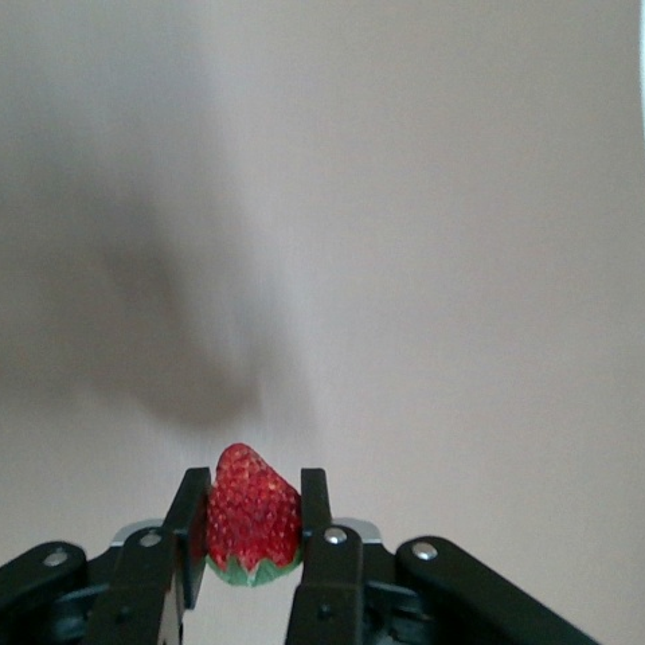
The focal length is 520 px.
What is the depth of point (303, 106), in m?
0.200
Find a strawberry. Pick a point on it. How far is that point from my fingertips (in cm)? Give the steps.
Where the fingertips would meet: at (256, 513), depth ≈ 16.4 cm
Strawberry: at (253, 507), depth ≈ 13.4 cm
Forward = object depth - fingertip depth = 13.4 - 16.4 = -3.0 cm
Right of the fingertips ≈ 0.1 cm
Down from the fingertips ≈ -1.3 cm
Distance = √(forward² + right² + down²) = √((-3.0)² + 0.1² + (-1.3)²) = 3.3 cm
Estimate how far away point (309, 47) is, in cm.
19.8
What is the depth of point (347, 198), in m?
0.208
